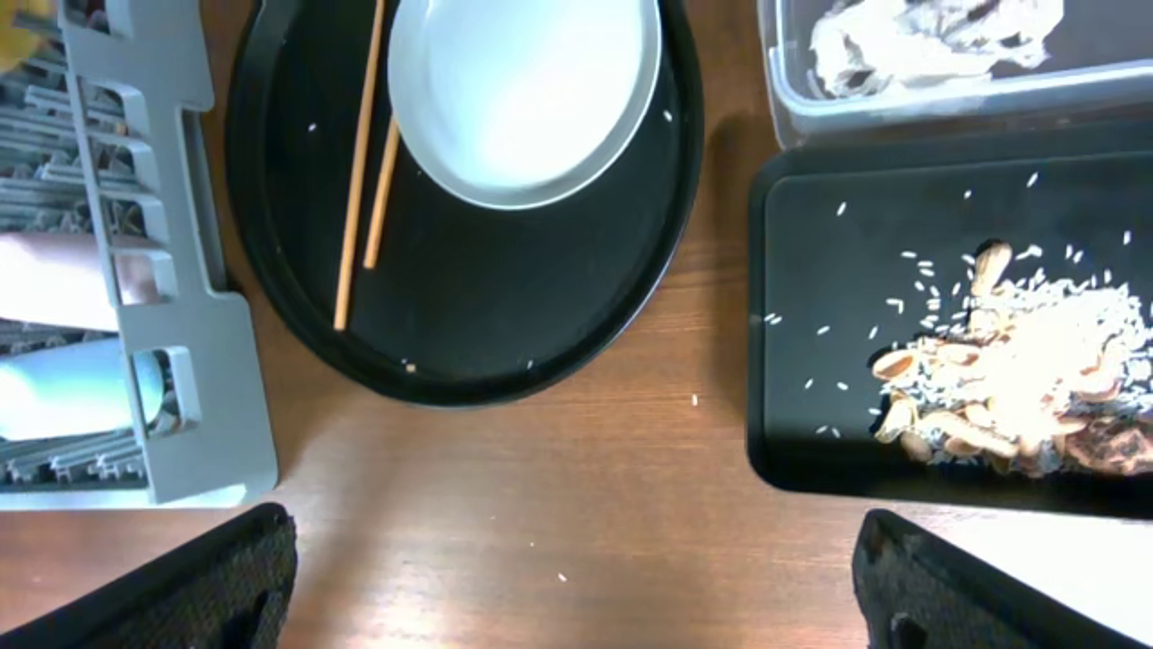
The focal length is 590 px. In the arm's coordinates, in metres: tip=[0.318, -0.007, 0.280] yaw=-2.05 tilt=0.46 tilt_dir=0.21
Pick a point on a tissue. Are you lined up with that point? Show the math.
Tissue: at (919, 33)
Spot straight below the gripper: (713, 346)
Gap right in the picture ≈ 0.100 m
Gap up in the picture ≈ 0.165 m
Picture right, in the arm's axes = (cos(yaw), sin(yaw)) = (cos(-2.05), sin(-2.05)) = (-0.461, -0.887)
Picture up, in the arm's axes = (-sin(yaw), cos(yaw)) = (0.887, -0.461)
Move = gap right × picture right + gap up × picture up = 0.100 × (-0.461, -0.887) + 0.165 × (0.887, -0.461) = (0.100, -0.165) m
New position = tip + move = (0.318, -0.007) + (0.100, -0.165) = (0.418, -0.172) m
Length of the move = √(0.100² + (-0.165)²) = 0.193 m
Lined up (within 0.02 m)? 0.193 ≥ 0.02, so no
